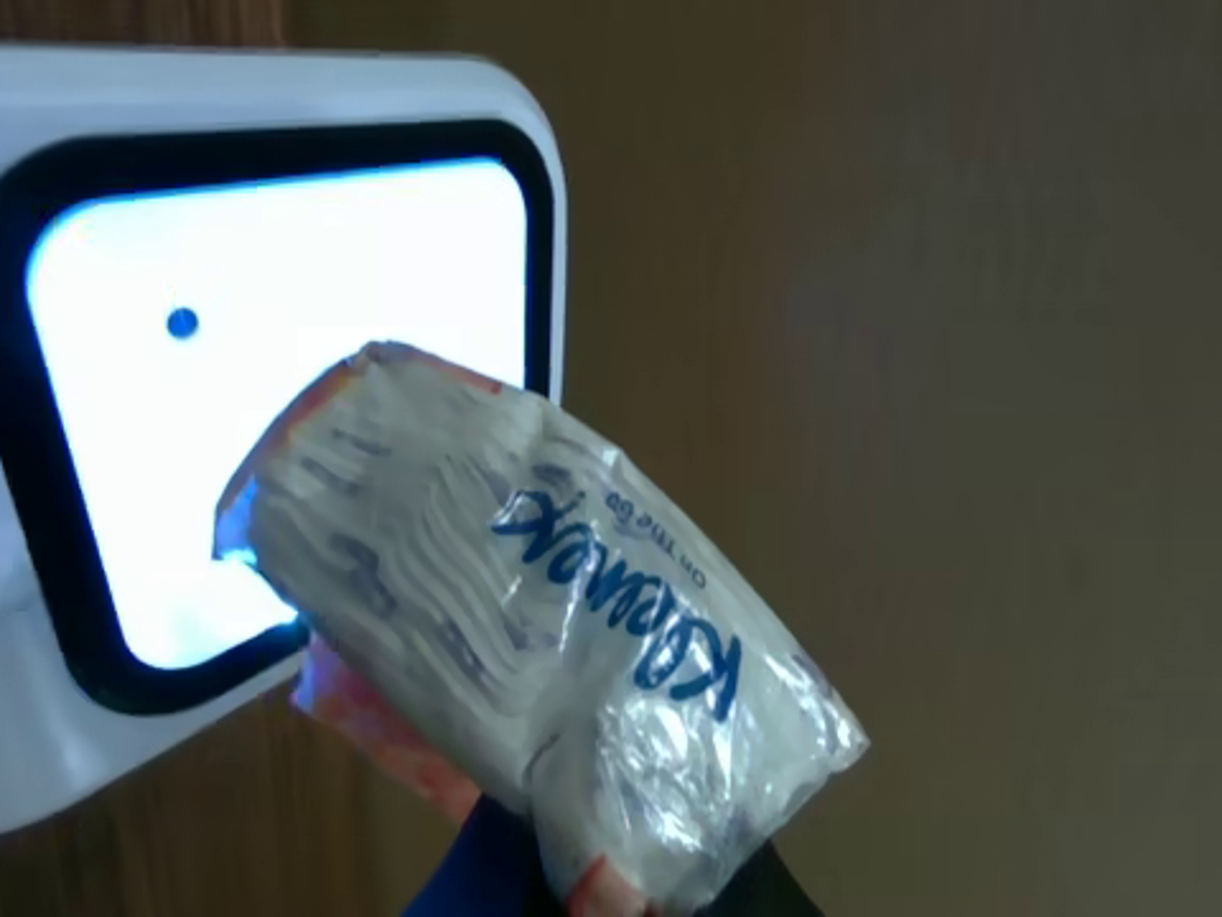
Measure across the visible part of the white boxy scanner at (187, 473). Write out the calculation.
Physical size ≈ 9.0 cm
Edge pixels: (187, 54), (187, 734)
Size in the image = 734 - 54 = 680 px
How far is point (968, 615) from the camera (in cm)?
20.5
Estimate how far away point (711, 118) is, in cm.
18.0
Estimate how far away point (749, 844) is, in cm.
6.5
